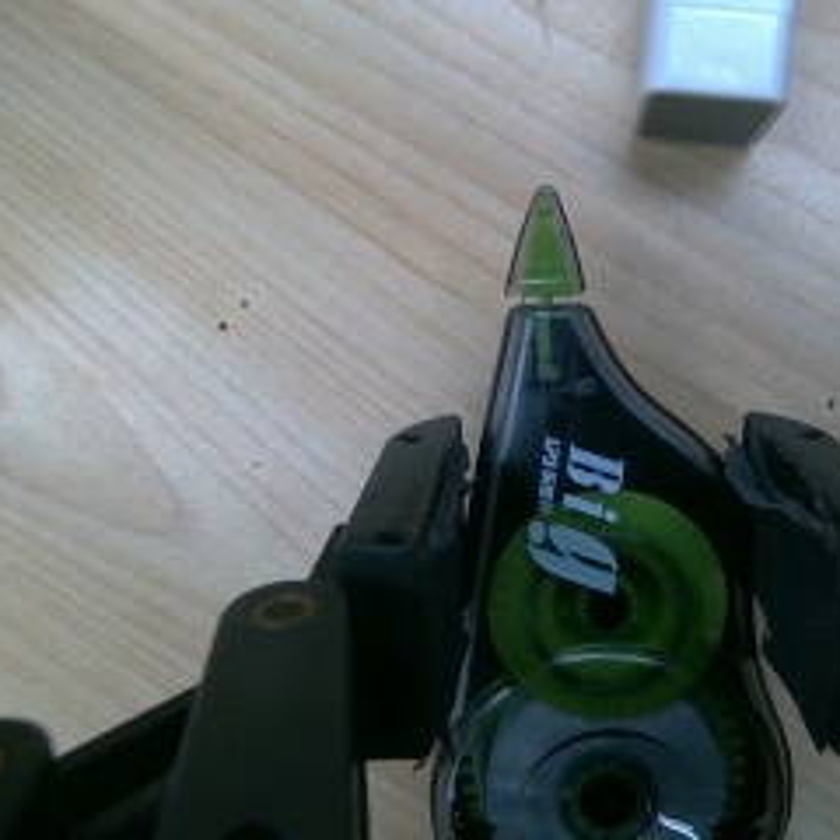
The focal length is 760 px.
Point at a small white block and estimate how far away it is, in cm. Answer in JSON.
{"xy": [715, 61], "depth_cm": 10.2}
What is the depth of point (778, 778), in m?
0.083
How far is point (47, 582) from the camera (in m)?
0.124
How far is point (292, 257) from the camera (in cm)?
12.4
